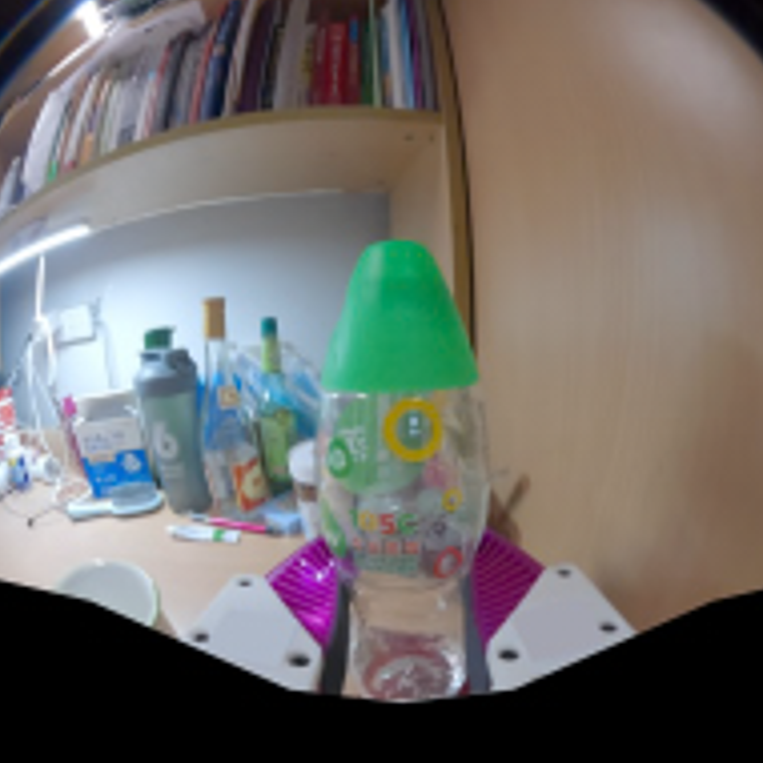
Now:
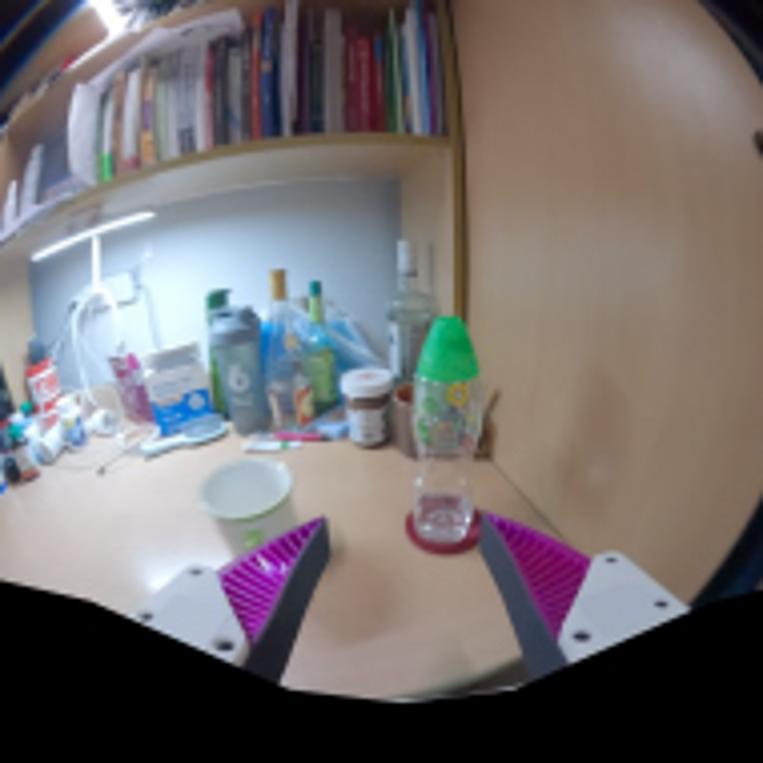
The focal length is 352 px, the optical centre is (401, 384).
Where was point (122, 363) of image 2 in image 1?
[59, 406]
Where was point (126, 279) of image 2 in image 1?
[84, 312]
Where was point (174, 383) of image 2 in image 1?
[105, 438]
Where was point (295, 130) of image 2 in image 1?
[237, 109]
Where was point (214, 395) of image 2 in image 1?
[149, 459]
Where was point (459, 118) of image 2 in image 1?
[454, 92]
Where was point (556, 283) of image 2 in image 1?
[633, 275]
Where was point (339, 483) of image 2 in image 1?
hidden
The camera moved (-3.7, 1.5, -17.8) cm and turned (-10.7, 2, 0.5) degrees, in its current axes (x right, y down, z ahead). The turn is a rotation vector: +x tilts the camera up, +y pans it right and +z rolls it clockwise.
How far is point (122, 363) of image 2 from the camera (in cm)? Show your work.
In image 1: (59, 406)
Lens distortion: too large to triangulate
Depth by eye ≈ 51.8 cm
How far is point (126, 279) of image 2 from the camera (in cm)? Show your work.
In image 1: (84, 312)
Lens distortion: too large to triangulate
Depth by eye ≈ 62.1 cm
